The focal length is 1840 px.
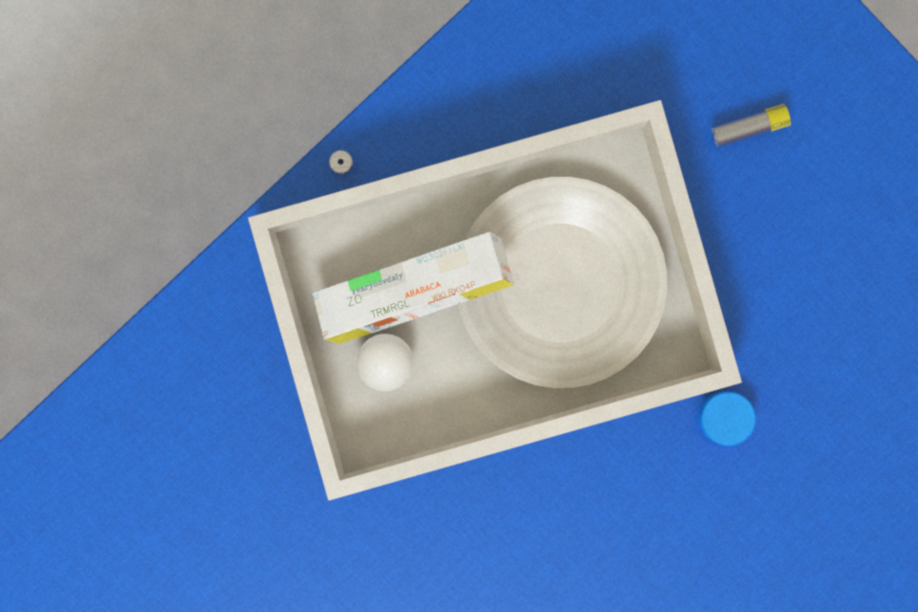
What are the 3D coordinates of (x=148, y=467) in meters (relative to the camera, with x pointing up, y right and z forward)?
(-0.149, -0.287, 1.699)

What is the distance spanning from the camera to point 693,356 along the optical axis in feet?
5.568

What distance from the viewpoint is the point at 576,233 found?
1.694m

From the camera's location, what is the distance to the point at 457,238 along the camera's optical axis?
5.572ft

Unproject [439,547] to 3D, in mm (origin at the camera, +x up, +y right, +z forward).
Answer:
(-223, -18, 1699)

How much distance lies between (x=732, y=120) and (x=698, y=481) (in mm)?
334

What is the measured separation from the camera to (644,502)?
66.89 inches

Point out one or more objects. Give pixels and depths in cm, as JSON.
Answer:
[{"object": "plate", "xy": [568, 283], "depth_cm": 169.4}, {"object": "cylinder", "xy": [727, 418], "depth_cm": 167.7}]

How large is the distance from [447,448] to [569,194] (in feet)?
0.850

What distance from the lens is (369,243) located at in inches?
66.86

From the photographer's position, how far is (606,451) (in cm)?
169.9

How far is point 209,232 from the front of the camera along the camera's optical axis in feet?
7.774

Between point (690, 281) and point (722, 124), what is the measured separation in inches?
5.88

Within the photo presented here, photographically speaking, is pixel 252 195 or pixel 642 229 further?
pixel 252 195

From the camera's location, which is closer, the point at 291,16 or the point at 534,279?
the point at 534,279

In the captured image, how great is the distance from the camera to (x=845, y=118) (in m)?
1.702

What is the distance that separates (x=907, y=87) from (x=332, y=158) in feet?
1.762

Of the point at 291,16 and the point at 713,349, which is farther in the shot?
the point at 291,16
